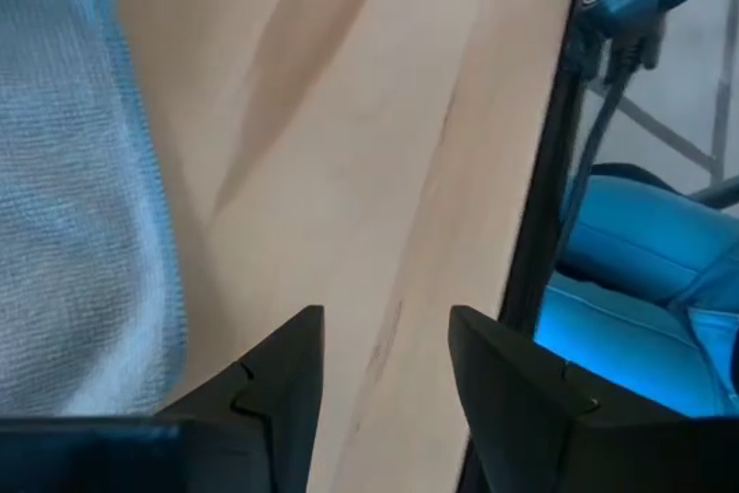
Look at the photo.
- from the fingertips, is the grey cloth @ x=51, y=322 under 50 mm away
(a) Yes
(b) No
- (b)
